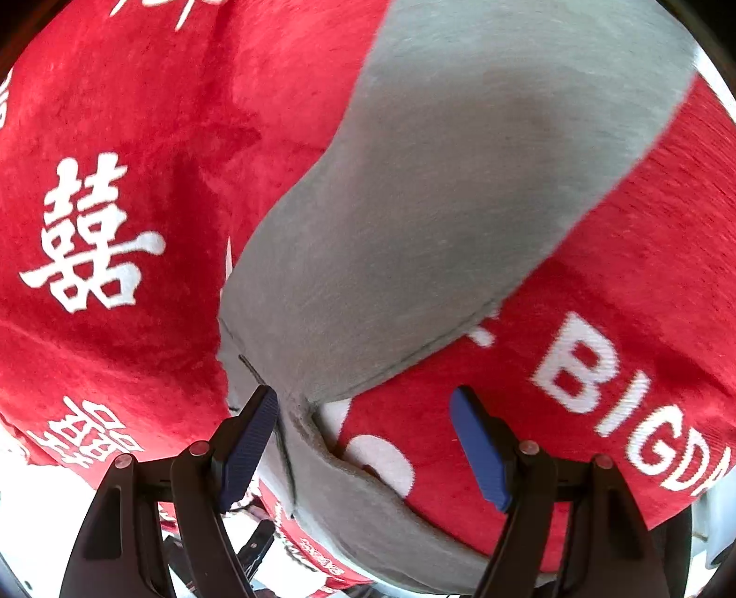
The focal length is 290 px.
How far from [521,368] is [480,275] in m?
0.038

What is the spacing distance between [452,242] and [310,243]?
8.3 cm

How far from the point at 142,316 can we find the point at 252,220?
0.193 m

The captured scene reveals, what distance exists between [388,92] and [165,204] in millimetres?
223

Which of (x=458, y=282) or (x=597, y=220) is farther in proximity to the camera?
(x=458, y=282)

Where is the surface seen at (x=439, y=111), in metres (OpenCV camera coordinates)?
(0.026, -0.068, 0.085)

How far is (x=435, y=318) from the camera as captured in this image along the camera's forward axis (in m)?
0.112

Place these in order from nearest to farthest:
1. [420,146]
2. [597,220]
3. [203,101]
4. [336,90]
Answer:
[597,220]
[420,146]
[336,90]
[203,101]

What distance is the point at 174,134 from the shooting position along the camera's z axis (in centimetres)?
18.1

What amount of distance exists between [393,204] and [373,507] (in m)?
0.193

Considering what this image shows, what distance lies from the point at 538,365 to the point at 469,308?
34 millimetres

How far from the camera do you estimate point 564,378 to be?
3.25 inches

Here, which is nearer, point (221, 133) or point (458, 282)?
point (458, 282)

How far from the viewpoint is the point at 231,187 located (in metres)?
0.212

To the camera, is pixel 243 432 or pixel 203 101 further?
pixel 203 101

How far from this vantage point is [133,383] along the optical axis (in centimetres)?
28.9

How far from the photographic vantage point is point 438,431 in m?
0.124

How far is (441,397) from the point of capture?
0.396 feet

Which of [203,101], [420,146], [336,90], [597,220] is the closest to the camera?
[597,220]

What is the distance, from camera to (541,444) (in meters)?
0.089

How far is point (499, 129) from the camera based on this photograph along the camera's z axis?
0.073 meters

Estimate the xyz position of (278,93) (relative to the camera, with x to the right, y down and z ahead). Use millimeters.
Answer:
(-61, -143, 154)

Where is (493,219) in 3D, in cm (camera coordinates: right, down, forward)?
(4.1, -2.6, 8.6)
